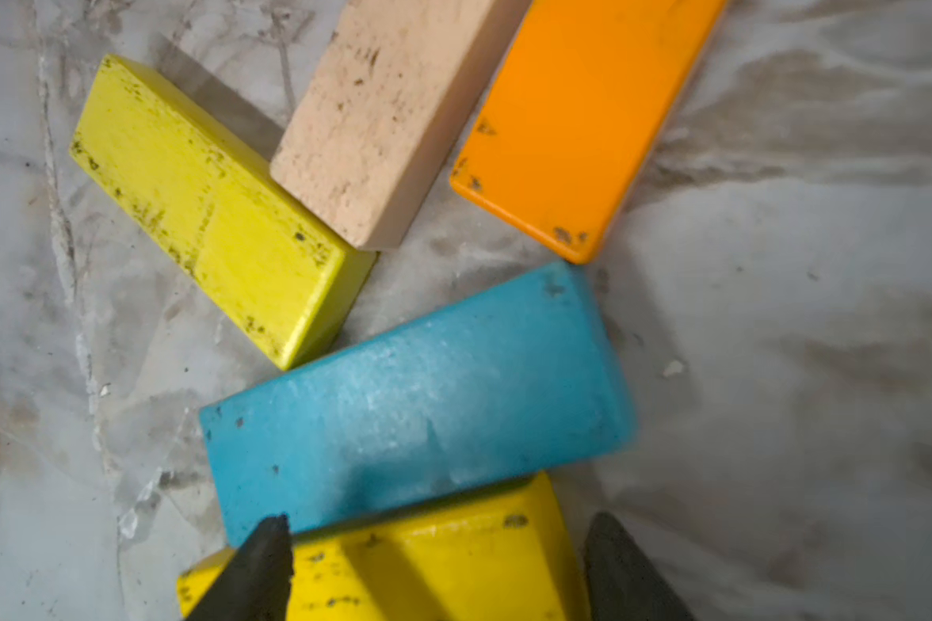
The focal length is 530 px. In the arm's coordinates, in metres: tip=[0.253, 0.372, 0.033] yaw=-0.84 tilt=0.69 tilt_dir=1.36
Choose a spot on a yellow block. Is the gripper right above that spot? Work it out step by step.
Yellow block: pixel (429, 609)
Going straight down, the gripper lands at: (441, 546)
Offset right in the image ≈ -0.001 m
Offset up in the image ≈ -0.009 m
Image right, in the arm's axes = (cos(yaw), sin(yaw)) = (cos(-0.84), sin(-0.84)) = (0.667, -0.745)
Image up, in the arm's axes = (-sin(yaw), cos(yaw)) = (0.745, 0.667)
Move = offset right * image right + offset up * image up = -0.001 * (0.667, -0.745) + (-0.009) * (0.745, 0.667) = (-0.007, -0.005) m
Goal = tip + move = (0.253, 0.372) + (-0.007, -0.005) = (0.246, 0.367) m
Length of the move = sqrt((-0.007)^2 + (-0.005)^2) = 0.009 m
Lined up (within 0.02 m)? 0.009 < 0.02, so yes
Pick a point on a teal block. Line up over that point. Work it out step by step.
Teal block: pixel (414, 405)
Going straight down, the gripper lands at: (441, 546)
Offset right in the image ≈ -0.005 m
Offset up in the image ≈ 0.023 m
Image right, in the arm's axes = (cos(yaw), sin(yaw)) = (cos(-0.84), sin(-0.84)) = (0.667, -0.745)
Image up, in the arm's axes = (-sin(yaw), cos(yaw)) = (0.745, 0.667)
Move = offset right * image right + offset up * image up = -0.005 * (0.667, -0.745) + 0.023 * (0.745, 0.667) = (0.014, 0.019) m
Goal = tip + move = (0.253, 0.372) + (0.014, 0.019) = (0.267, 0.391) m
Length of the move = sqrt(0.014^2 + 0.019^2) = 0.024 m
Already lined up (within 0.02 m)? 0.024 >= 0.02, so no
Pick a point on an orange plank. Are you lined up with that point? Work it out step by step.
Orange plank: pixel (635, 1)
Going straight down, the gripper lands at: (441, 546)
Offset right in the image ≈ 0.034 m
Offset up in the image ≈ 0.085 m
Image right, in the arm's axes = (cos(yaw), sin(yaw)) = (cos(-0.84), sin(-0.84)) = (0.667, -0.745)
Image up, in the arm's axes = (-sin(yaw), cos(yaw)) = (0.745, 0.667)
Move = offset right * image right + offset up * image up = 0.034 * (0.667, -0.745) + 0.085 * (0.745, 0.667) = (0.086, 0.031) m
Goal = tip + move = (0.253, 0.372) + (0.086, 0.031) = (0.339, 0.403) m
Length of the move = sqrt(0.086^2 + 0.031^2) = 0.091 m
Lined up (within 0.02 m)? 0.091 >= 0.02, so no
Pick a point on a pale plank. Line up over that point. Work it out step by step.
Pale plank: pixel (429, 1)
Going straight down, the gripper lands at: (441, 546)
Offset right in the image ≈ -0.002 m
Offset up in the image ≈ 0.093 m
Image right, in the arm's axes = (cos(yaw), sin(yaw)) = (cos(-0.84), sin(-0.84)) = (0.667, -0.745)
Image up, in the arm's axes = (-sin(yaw), cos(yaw)) = (0.745, 0.667)
Move = offset right * image right + offset up * image up = -0.002 * (0.667, -0.745) + 0.093 * (0.745, 0.667) = (0.068, 0.064) m
Goal = tip + move = (0.253, 0.372) + (0.068, 0.064) = (0.321, 0.436) m
Length of the move = sqrt(0.068^2 + 0.064^2) = 0.093 m
Already lined up (within 0.02 m)? 0.093 >= 0.02, so no
